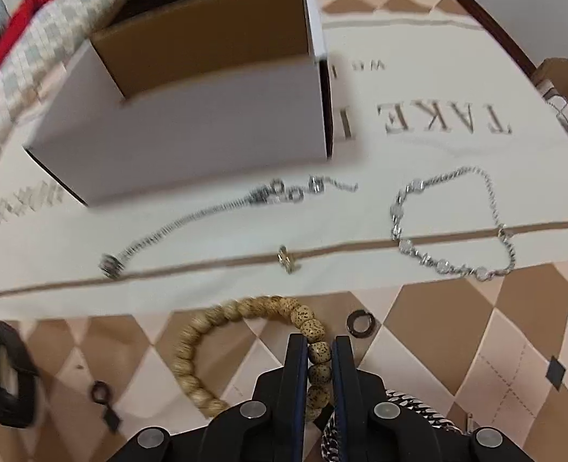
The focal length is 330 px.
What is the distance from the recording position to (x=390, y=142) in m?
0.19

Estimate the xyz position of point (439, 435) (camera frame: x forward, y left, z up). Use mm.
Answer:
(61, -36, -48)

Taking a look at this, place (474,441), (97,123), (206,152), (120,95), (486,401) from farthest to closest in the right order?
(120,95) > (206,152) > (97,123) > (486,401) > (474,441)

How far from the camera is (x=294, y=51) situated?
0.24m

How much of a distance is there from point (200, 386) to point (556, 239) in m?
0.22

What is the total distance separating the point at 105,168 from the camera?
0.597 feet

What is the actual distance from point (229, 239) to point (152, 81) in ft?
0.58

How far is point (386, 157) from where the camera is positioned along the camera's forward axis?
18.9cm

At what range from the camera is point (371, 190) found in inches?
7.12

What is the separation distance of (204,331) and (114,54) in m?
0.23

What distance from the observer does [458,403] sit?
0.12 m

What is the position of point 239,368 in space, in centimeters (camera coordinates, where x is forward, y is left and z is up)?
(15.0, 2.3, -6.6)

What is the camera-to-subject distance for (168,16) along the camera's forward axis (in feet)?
0.67

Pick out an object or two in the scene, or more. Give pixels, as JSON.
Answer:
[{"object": "black band", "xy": [6, 379]}, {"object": "wooden bead bracelet", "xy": [224, 324]}]

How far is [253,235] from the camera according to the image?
0.18 metres

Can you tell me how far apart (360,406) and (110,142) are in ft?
0.57

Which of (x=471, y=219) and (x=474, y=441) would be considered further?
(x=471, y=219)

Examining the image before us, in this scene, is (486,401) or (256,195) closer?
(486,401)
